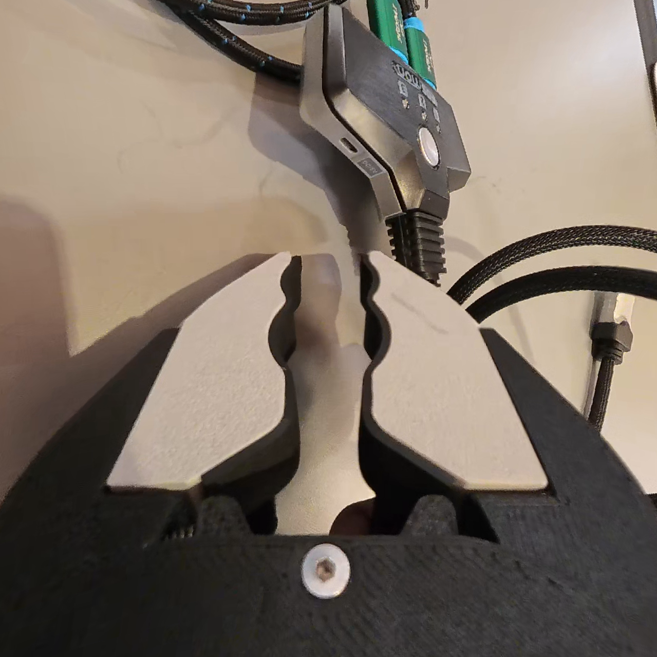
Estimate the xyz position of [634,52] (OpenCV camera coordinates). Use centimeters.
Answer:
(26.9, -24.2, 33.3)

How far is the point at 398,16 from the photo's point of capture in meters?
0.149

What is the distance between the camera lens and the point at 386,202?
0.458 feet

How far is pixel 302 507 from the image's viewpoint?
14.8cm

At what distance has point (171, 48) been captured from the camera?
0.132 m

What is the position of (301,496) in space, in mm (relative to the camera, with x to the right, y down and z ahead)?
(-9, 56, 148)

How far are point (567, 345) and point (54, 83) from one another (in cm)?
26.5

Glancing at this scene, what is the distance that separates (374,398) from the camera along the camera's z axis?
0.079m

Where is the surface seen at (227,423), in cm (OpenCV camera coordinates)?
(-1.8, 1.6, 7.5)

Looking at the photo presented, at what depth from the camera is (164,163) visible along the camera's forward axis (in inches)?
5.11

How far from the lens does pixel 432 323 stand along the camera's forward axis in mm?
96

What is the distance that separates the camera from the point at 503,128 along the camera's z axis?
0.225m

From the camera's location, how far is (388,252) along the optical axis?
17.6 centimetres

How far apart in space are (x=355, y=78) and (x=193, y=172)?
2.39 inches

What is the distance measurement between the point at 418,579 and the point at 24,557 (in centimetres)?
5.1
